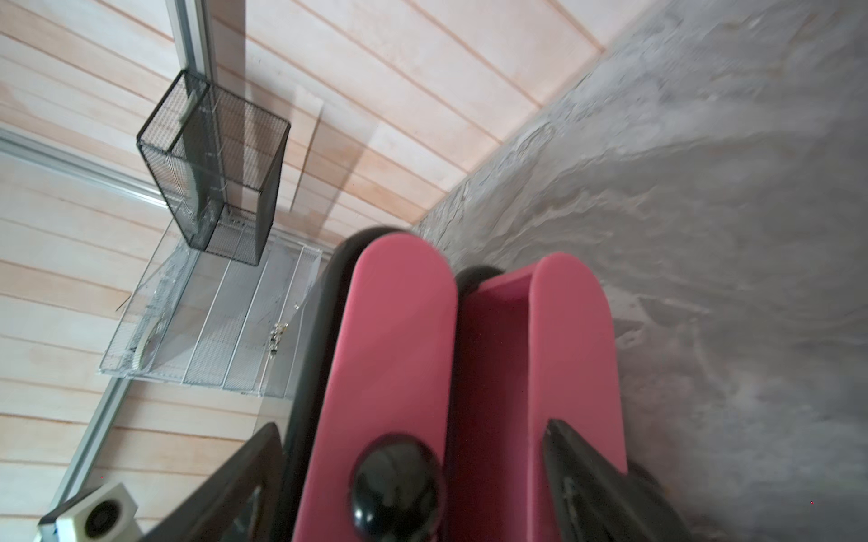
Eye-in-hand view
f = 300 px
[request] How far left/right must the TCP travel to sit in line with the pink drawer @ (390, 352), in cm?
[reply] Approximately 1.1 centimeters to the left.
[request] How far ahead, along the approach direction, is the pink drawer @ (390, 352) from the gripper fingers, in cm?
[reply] 3.1 centimeters more.
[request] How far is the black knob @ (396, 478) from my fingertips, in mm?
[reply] Around 12 millimeters to the black knob @ (396, 478).
